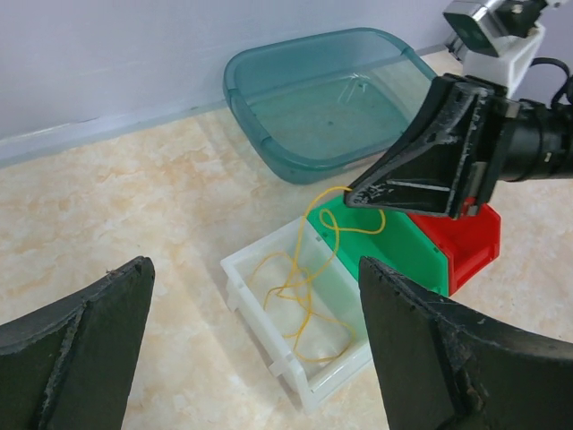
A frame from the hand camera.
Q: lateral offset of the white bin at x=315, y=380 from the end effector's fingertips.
Estimate: 6.5 cm right.
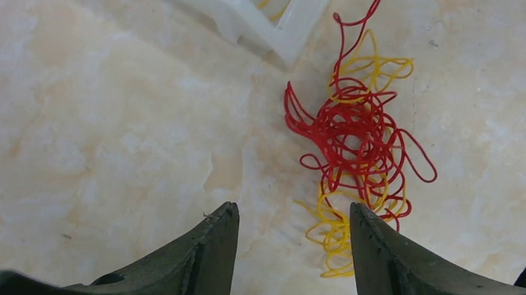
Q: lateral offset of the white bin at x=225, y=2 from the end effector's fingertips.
Estimate: 4.1 cm left.
